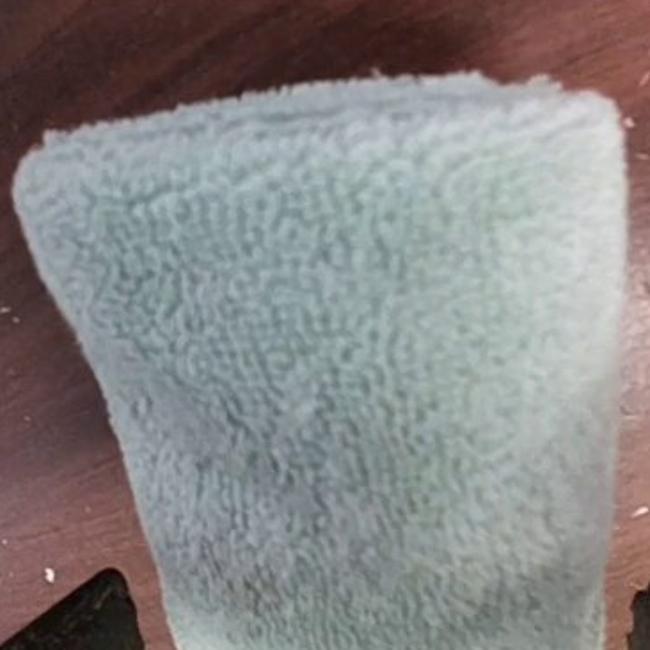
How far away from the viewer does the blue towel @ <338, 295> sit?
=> 6.0 cm
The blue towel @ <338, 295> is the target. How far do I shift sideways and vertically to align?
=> left 0.5 cm and up 6.3 cm
